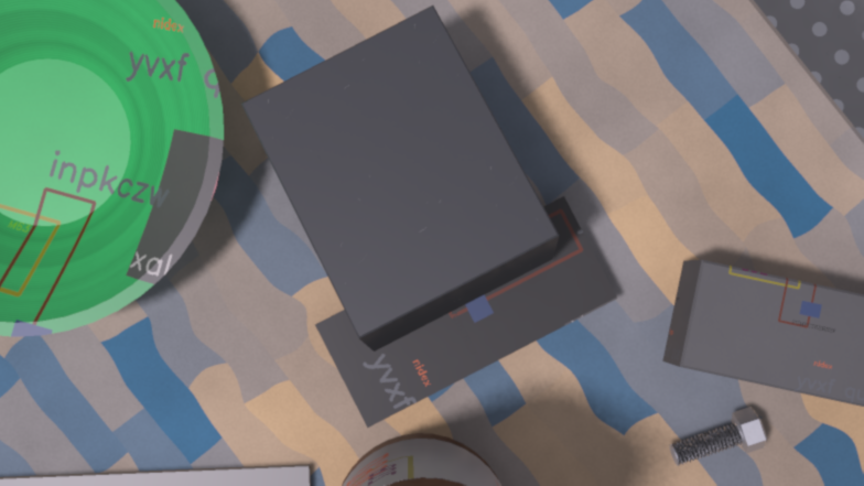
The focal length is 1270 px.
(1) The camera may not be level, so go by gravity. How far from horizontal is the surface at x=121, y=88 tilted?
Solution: Roughly 43°.
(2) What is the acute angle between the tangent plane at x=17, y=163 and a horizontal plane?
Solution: Roughly 0°.
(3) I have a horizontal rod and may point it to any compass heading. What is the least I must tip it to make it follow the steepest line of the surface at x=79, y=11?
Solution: Roughly 43°.
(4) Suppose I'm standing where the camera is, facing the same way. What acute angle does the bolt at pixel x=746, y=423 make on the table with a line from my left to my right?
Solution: Roughly 18°.
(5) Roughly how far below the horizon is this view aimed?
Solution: Roughly 88°.
